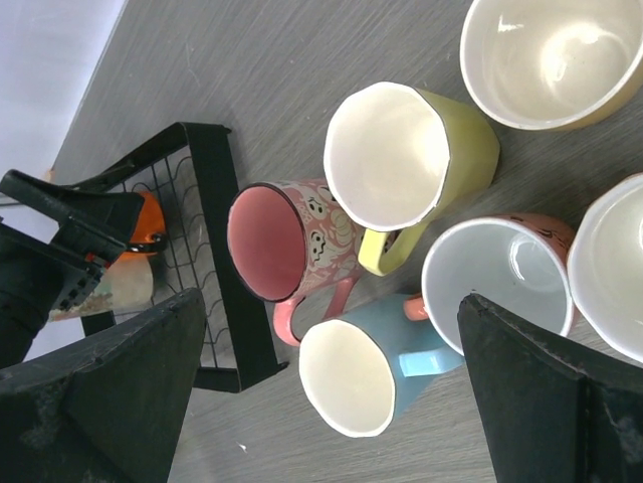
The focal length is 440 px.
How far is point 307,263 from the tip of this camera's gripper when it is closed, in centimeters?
14.0

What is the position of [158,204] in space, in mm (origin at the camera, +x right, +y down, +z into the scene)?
(-214, -48, 580)

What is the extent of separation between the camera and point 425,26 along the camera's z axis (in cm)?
33.0

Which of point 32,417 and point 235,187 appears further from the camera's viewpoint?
point 235,187

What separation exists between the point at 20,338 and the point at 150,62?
1.322 feet

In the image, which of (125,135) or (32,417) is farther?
(125,135)

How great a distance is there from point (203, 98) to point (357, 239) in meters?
0.308

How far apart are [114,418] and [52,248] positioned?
1.069 ft

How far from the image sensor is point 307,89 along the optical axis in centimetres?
41.6

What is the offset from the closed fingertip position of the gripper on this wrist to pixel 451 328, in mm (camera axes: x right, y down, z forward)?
(71, 30, 96)

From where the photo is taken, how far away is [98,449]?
0.084 metres

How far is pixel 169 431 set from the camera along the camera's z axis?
0.384 ft

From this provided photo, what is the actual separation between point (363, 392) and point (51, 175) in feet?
2.792

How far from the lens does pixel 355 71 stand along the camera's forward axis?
14.88 inches

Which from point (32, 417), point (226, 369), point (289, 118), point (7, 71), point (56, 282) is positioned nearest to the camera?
point (32, 417)

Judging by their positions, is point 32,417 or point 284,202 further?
point 284,202

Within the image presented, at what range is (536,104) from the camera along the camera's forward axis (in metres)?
0.257

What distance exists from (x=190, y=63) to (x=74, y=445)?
0.530 m

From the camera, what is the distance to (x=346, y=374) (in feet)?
1.018

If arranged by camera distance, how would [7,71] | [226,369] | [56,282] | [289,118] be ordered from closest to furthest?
[56,282], [289,118], [226,369], [7,71]

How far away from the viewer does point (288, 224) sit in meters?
0.307

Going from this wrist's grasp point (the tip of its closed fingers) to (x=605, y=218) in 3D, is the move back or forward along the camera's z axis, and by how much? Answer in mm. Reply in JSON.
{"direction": "forward", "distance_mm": 36}

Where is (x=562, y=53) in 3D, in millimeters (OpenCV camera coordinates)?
(152, -118, 267)

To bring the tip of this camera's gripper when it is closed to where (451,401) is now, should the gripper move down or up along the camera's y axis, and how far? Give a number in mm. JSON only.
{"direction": "down", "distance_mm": 117}

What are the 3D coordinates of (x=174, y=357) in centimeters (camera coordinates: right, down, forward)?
(-4.0, 3.2, 12.1)

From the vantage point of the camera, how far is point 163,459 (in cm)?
11.3

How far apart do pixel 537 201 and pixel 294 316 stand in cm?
27.7
